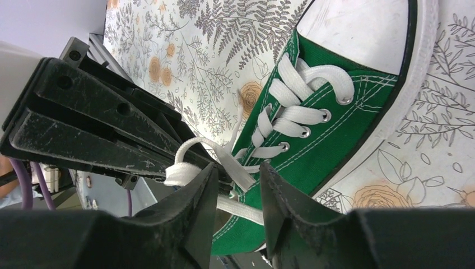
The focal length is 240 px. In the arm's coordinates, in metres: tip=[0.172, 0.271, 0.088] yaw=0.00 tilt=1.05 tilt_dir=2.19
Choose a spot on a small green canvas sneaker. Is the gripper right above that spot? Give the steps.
Small green canvas sneaker: at (340, 89)
Spot straight below the gripper: (240, 166)
Offset right in the image: about 0.045 m
Offset up in the image: about 0.046 m
Image right, in the arm's axes = (cos(yaw), sin(yaw)) = (cos(0.00), sin(0.00)) = (1.000, 0.000)
Image up, in the arm's axes = (-sin(yaw), cos(yaw)) = (0.000, 1.000)
Move = offset right * image right + offset up * image up = 0.045 * (1.000, 0.000) + 0.046 * (0.000, 1.000) = (0.045, 0.046) m
Target = tip + move = (0.172, 0.271) + (0.045, 0.046) = (0.217, 0.317) m
Length of the move = sqrt(0.045^2 + 0.046^2) = 0.064 m
Lined up (within 0.02 m)? 0.064 >= 0.02, so no
